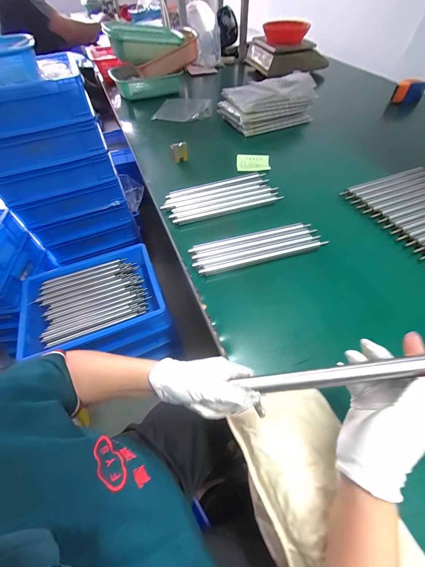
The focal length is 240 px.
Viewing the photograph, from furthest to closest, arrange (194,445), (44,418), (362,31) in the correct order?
(362,31)
(194,445)
(44,418)

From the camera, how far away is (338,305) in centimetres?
52.0

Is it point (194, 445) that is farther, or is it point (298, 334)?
point (298, 334)

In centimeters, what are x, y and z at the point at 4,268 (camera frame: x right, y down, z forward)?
(-66.1, -4.7, 75.6)

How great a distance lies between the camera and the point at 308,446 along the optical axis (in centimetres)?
30.0

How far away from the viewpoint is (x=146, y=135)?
83.2 cm

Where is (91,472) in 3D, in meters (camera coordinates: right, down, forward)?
(-0.105, 0.164, 0.206)

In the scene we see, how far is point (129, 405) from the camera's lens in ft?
1.66

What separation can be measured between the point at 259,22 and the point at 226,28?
0.574ft

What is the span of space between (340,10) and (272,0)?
341 mm

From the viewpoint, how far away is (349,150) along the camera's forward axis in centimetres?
89.3

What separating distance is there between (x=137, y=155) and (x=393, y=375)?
2.846 feet

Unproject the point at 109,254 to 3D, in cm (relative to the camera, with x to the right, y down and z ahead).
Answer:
(-35.3, -10.0, 81.6)

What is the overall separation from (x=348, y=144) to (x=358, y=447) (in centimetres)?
102.2

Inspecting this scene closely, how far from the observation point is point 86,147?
78.8 cm

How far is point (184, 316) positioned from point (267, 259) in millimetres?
740

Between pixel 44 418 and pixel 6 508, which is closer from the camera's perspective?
pixel 6 508

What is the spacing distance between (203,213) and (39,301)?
0.58m

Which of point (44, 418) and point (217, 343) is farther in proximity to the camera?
point (217, 343)

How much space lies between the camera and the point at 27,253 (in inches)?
33.31

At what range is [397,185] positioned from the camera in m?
0.59

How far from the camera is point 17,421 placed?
7.52 inches

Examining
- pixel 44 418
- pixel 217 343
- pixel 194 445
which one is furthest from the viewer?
pixel 194 445
